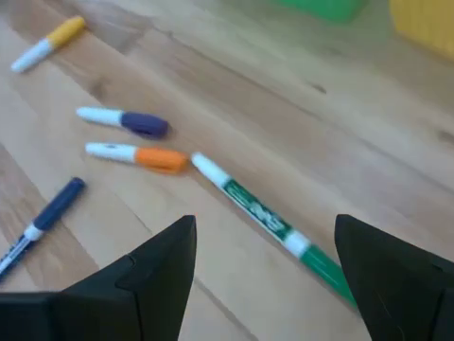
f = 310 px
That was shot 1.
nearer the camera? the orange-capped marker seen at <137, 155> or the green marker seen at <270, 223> the green marker
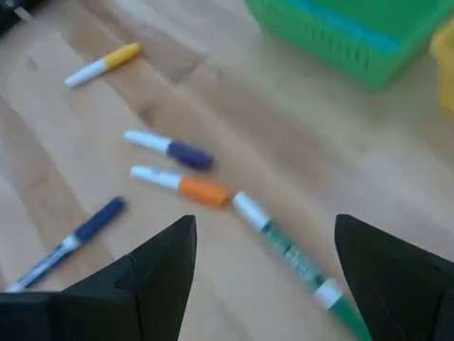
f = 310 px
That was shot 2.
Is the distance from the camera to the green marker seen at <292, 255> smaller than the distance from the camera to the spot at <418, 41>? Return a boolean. false
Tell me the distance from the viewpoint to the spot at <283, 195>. around 8.2 inches
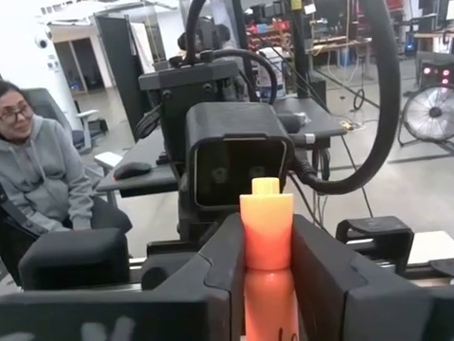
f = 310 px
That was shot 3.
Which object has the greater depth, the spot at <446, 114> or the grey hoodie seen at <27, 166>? the spot at <446, 114>
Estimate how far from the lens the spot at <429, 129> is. around 121.0 inches
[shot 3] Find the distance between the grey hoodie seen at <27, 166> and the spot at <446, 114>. around 137.8 inches
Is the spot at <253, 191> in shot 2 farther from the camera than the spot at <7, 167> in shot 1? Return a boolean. false
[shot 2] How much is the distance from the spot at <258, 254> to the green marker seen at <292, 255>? around 1.0 inches
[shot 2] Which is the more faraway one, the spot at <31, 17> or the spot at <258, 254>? the spot at <31, 17>
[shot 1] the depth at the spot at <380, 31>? around 7.3 inches
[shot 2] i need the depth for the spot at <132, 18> around 13.2 inches
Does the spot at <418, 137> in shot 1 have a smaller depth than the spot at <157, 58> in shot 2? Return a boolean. true
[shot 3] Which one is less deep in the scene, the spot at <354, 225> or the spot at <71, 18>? the spot at <354, 225>
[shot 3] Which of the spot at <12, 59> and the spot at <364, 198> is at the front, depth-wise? the spot at <364, 198>
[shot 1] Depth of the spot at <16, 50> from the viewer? around 12.7 inches
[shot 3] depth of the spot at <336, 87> around 164.5 inches
